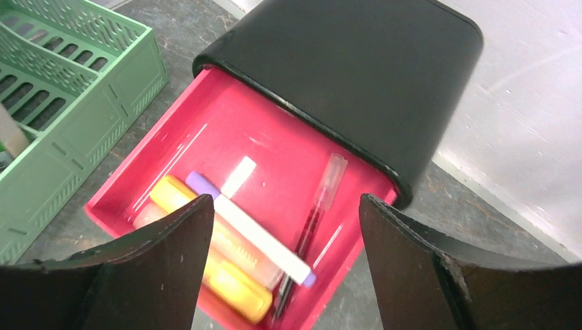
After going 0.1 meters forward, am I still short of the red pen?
no
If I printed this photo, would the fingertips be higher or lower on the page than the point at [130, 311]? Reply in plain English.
In the photo, the fingertips appear higher than the point at [130, 311].
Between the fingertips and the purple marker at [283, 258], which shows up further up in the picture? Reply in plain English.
In the picture, the fingertips appear further up.
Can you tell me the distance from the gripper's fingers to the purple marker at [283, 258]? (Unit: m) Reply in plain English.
0.075 meters in a straight line.
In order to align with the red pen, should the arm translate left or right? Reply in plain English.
From what I can see, right.
